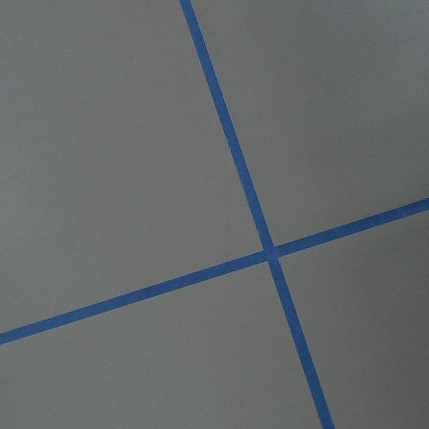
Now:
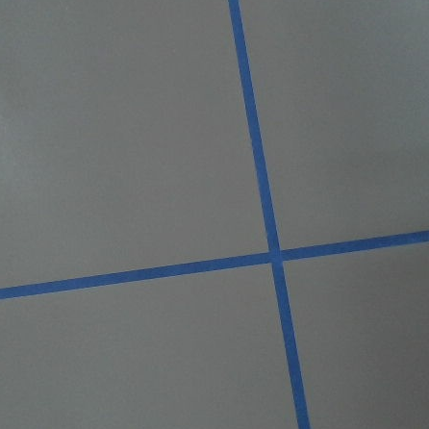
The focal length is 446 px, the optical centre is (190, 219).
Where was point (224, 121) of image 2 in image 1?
[197, 126]
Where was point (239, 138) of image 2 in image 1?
[215, 140]
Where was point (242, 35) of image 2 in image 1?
[200, 34]
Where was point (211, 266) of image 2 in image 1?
[208, 275]
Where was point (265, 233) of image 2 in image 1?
[257, 232]
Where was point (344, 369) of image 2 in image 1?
[357, 354]
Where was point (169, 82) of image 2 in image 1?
[135, 95]
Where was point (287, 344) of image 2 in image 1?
[296, 339]
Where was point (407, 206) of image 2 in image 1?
[394, 180]
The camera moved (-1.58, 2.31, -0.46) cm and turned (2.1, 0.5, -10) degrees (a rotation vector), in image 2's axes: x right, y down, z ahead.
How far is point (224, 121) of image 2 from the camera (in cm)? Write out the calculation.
Same point in image 1: (197, 126)
Lens distortion: small
With the camera's turn undone = (197, 126) rotated by (-2.1, -0.5, 10) degrees = (208, 145)
Shift in y = 145 - 121 = 24 px
Pixels from centre = 145 - 219 = -74 px
Depth = (focal length * move down - pixels from centre * move ahead) / shift = (446 * 2.31 - (-74) * (-0.46)) / 24 = (1030.26 - 34.04) / 24 = 996.22 / 24 = 41.5 cm
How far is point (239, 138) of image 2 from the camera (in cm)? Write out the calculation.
Same point in image 1: (215, 140)
Lens distortion: small
With the camera's turn undone = (215, 140) rotated by (-2.1, -0.5, 10) degrees = (223, 162)
Shift in y = 162 - 138 = 24 px
Pixels from centre = 162 - 219 = -57 px
Depth = (focal length * move down - pixels from centre * move ahead) / shift = (446 * 2.31 - (-57) * (-0.46)) / 24 = (1030.26 - 26.22) / 24 = 1004.04 / 24 = 41.8 cm
